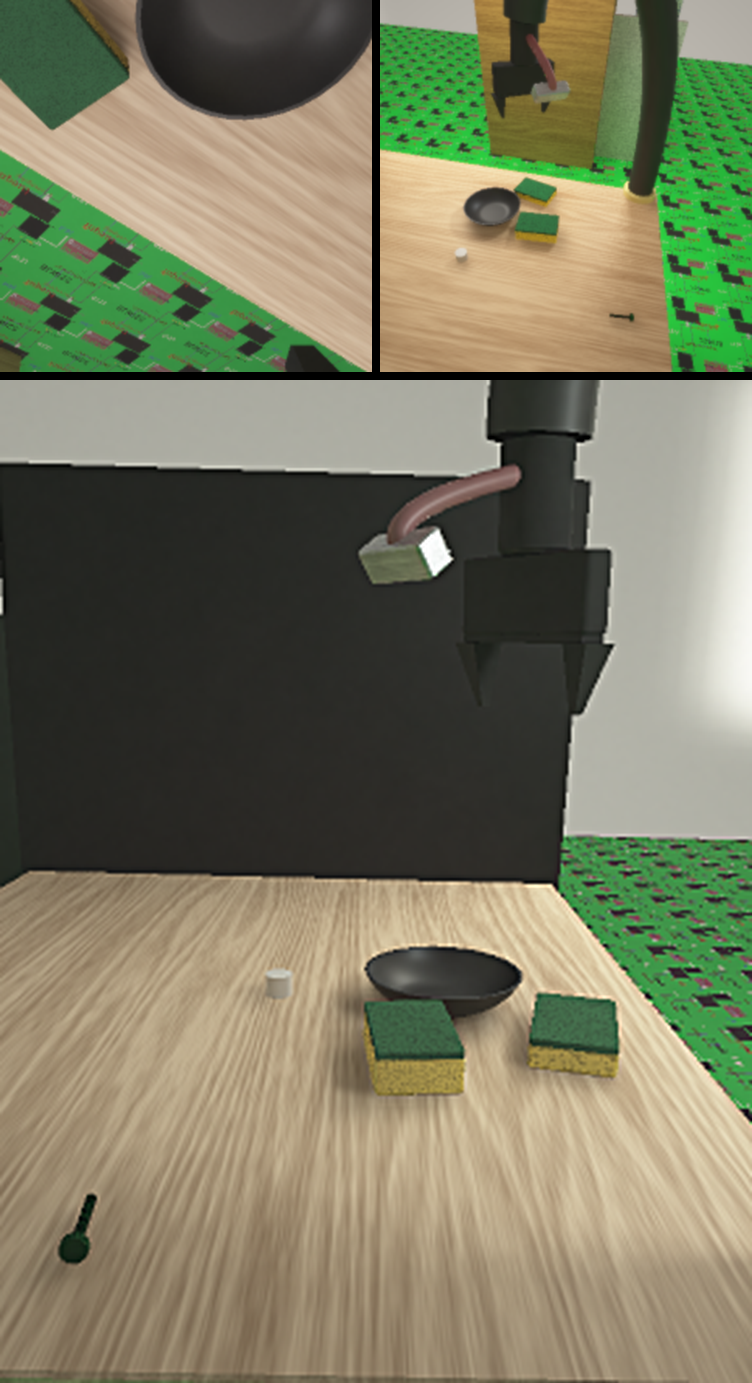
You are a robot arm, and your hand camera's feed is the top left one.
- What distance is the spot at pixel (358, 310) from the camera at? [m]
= 0.551
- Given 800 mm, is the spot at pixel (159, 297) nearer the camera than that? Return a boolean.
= false
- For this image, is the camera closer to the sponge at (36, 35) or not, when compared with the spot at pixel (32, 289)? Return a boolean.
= true
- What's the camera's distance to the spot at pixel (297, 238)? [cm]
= 48.7
